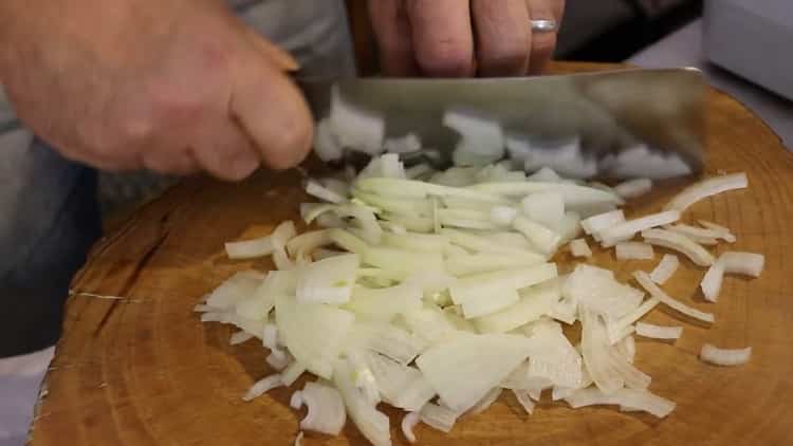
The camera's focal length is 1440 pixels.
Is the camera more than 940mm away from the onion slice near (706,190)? No.
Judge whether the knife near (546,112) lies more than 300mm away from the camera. Yes.
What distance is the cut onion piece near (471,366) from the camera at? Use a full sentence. As far as I can tell, the cut onion piece near (471,366) is 603mm from the camera.
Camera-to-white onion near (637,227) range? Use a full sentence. The camera is separated from the white onion near (637,227) by 669mm.
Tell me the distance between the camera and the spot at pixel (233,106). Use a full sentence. Measured from the camera, the spot at pixel (233,106) is 604mm away.
